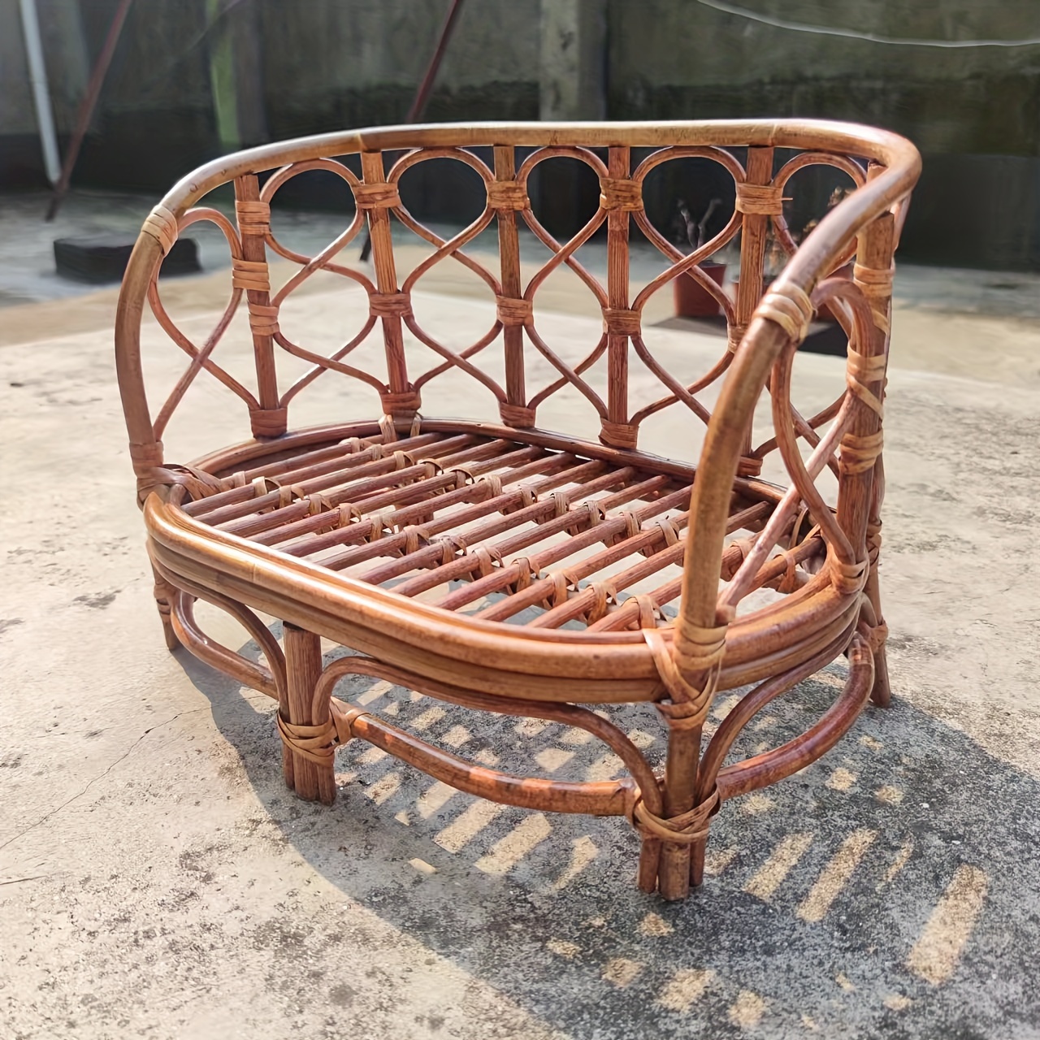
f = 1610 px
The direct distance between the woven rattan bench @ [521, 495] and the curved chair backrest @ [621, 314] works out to 118 mm.
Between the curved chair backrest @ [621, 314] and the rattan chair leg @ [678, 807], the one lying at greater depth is the curved chair backrest.
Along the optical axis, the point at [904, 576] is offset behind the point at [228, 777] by 176 mm.
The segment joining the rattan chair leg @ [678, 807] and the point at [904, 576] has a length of 341 mm.
